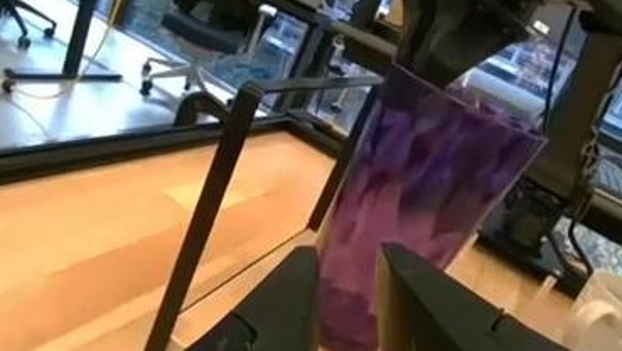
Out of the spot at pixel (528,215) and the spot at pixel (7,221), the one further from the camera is the spot at pixel (528,215).
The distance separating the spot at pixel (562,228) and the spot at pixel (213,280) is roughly 556 mm.
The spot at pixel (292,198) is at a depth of 604 mm.
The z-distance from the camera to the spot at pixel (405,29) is 325 mm.
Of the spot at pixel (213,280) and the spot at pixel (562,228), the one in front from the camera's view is the spot at pixel (213,280).
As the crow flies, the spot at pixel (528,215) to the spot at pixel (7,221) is 600 mm.
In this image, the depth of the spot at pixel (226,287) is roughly 325 mm.
